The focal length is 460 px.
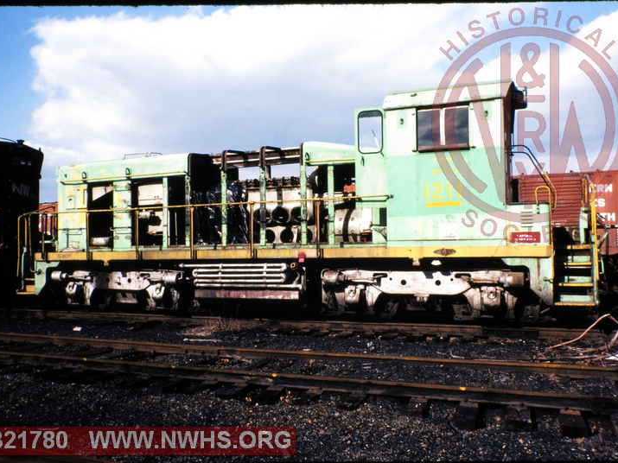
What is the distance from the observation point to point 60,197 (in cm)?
1098

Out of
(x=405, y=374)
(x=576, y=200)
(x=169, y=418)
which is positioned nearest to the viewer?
(x=169, y=418)

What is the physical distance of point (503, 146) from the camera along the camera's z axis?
7.19 meters

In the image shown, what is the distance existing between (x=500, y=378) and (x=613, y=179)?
12089 millimetres

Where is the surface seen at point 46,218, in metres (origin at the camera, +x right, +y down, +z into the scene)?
(-6.14, -0.29, 10.84)

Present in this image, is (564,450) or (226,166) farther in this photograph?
(226,166)

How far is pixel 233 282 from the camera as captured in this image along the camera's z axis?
8.88 metres

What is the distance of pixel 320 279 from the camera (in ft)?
29.1

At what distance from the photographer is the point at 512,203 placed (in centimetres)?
713

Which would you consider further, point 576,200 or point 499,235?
point 576,200

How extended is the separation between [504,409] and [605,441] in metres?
0.82

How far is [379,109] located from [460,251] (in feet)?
8.95

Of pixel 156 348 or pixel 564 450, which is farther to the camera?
pixel 156 348

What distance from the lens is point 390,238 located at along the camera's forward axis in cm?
775

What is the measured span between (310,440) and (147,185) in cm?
786

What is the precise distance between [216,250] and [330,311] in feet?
8.66

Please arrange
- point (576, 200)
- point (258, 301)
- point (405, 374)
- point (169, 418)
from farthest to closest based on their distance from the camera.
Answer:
1. point (576, 200)
2. point (258, 301)
3. point (405, 374)
4. point (169, 418)

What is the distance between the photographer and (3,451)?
3679 millimetres

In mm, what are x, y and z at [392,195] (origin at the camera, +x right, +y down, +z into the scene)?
(1391, -596, 7723)

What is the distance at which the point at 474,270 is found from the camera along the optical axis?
743 cm

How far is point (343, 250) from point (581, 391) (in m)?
4.15

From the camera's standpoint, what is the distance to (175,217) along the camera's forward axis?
32.7ft

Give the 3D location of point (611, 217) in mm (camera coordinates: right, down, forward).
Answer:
(9286, -438, 14301)
